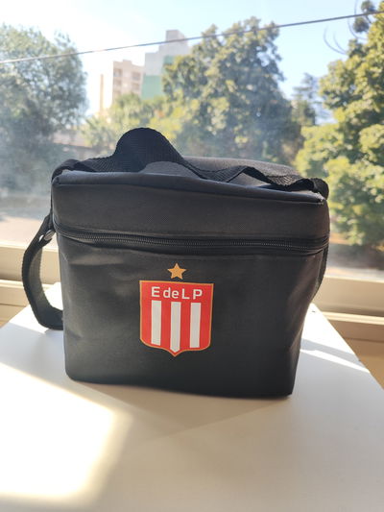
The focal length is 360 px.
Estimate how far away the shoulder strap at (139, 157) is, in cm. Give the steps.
Endpoints: (37, 320), (322, 180)
True size ~ 37.1 cm
Size in the image = sqrt((322 - 37)**2 + (320 - 180)**2) = 318 px
Distance = focal length * true size / size in the image = 360 * 37.1 / 318 = 42.0 cm
